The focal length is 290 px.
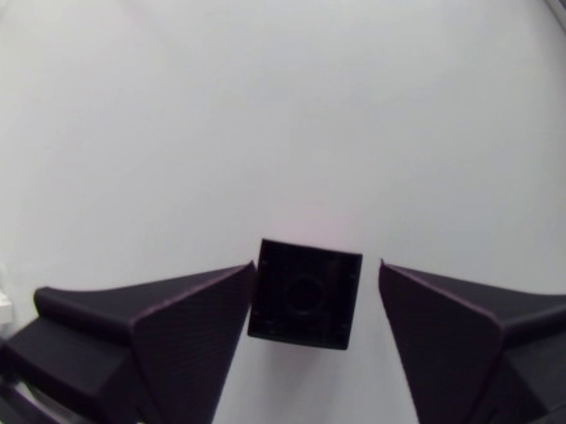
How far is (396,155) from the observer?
128 mm

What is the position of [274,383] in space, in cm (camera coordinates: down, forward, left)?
(8.7, 12.9, 0.7)

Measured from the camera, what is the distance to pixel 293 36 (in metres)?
0.14

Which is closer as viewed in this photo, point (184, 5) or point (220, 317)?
point (220, 317)

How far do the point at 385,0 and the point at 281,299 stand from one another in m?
0.17

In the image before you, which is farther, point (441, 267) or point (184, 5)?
point (184, 5)

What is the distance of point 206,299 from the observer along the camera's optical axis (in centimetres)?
7.1

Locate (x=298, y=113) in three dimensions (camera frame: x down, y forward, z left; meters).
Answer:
(-0.049, 0.137, -0.007)

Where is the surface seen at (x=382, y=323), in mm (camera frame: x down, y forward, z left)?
(53, 124, -45)

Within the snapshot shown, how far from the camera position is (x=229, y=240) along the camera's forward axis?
137 mm

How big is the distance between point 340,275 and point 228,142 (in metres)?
0.09

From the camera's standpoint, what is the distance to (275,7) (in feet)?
0.48

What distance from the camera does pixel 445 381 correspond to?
0.05 m

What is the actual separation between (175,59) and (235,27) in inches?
1.64

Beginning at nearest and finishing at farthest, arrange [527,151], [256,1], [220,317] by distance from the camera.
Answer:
[220,317]
[527,151]
[256,1]

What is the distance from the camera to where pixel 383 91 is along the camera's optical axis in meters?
0.13

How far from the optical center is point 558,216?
0.359ft

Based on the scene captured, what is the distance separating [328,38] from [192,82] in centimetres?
8.1

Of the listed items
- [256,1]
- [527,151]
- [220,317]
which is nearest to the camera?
[220,317]

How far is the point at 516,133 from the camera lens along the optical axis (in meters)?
0.12

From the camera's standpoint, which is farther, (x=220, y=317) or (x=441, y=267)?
(x=441, y=267)

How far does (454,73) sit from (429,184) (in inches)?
2.67

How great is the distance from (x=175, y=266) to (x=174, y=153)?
59 millimetres
